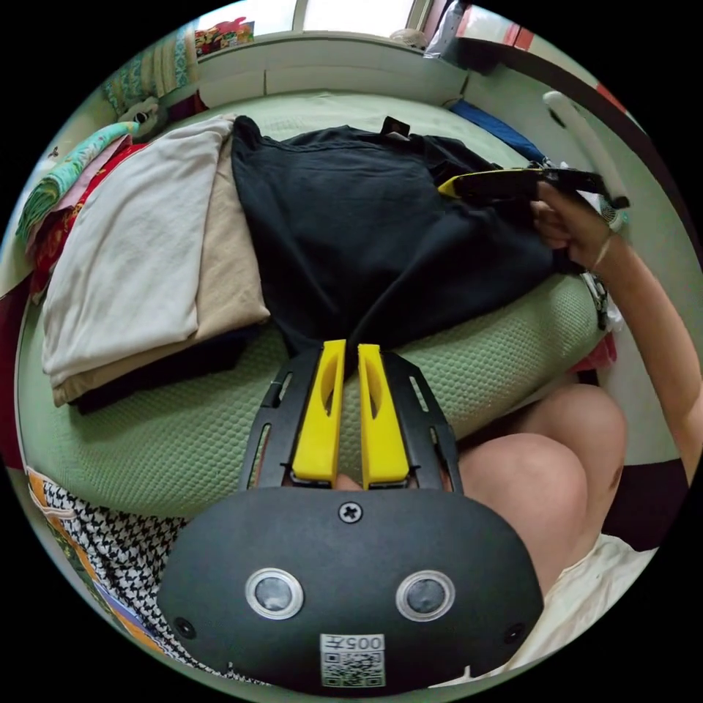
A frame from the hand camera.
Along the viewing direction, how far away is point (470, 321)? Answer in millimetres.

About 190 millimetres from the camera.

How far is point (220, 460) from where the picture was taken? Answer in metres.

0.144 metres from the camera.

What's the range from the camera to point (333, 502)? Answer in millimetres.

Roughly 49 millimetres from the viewpoint.

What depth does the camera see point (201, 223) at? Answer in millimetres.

125 millimetres.

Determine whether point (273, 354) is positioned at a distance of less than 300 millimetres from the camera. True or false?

true

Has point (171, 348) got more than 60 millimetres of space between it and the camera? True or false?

true

